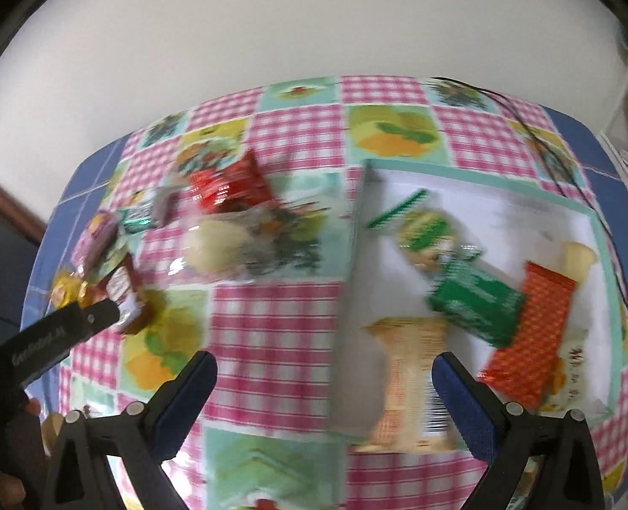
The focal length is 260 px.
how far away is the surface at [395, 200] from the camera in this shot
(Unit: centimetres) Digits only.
23.5
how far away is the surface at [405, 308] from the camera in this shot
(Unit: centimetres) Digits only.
19.2
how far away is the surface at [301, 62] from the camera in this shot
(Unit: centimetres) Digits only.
33.7
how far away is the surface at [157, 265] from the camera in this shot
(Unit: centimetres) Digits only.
25.5
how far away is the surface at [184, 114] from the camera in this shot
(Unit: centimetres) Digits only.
37.9
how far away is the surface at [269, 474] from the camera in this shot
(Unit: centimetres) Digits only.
15.0
